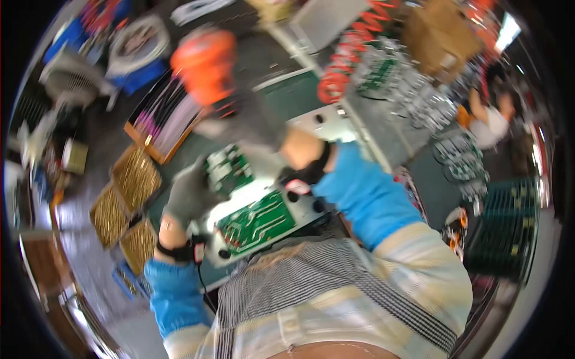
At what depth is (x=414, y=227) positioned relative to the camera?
20.1 cm

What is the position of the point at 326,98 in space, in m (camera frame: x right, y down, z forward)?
(0.133, -0.256, 0.554)

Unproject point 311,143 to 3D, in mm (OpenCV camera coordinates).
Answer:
(38, -49, 268)

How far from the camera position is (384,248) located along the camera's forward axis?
208 mm

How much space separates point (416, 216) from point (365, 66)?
570mm

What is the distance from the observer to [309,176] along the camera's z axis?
0.283 metres

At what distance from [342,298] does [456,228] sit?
1.065 m

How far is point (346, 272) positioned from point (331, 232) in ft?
0.803

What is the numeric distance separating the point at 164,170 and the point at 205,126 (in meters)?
0.441

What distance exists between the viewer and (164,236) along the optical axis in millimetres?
281

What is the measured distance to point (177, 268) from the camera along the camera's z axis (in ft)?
0.876

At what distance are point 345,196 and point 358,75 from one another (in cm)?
56.3

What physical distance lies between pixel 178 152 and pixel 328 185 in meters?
0.491

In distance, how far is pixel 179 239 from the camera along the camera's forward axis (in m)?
0.292

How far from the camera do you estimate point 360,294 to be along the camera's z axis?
0.537ft

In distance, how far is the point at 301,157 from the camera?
0.868ft

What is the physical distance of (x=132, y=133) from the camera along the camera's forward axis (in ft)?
1.577

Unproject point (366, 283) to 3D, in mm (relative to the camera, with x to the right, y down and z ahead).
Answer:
(93, 124, 171)
